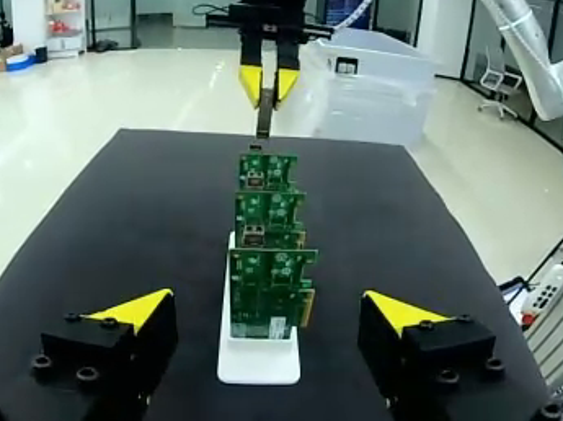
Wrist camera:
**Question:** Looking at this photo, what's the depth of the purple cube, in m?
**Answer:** I can't spot any purple cube.

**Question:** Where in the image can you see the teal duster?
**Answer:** No teal duster in view, so I can't say.

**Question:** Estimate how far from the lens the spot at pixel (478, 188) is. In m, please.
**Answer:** It's about 2.25 meters away.

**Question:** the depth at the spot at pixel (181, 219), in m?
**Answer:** It's 0.50 meters away.

